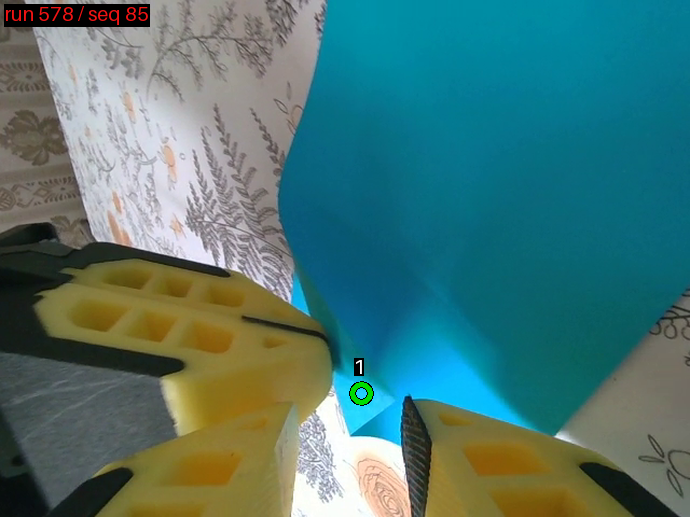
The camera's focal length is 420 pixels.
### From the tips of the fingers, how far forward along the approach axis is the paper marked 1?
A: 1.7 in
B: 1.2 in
B

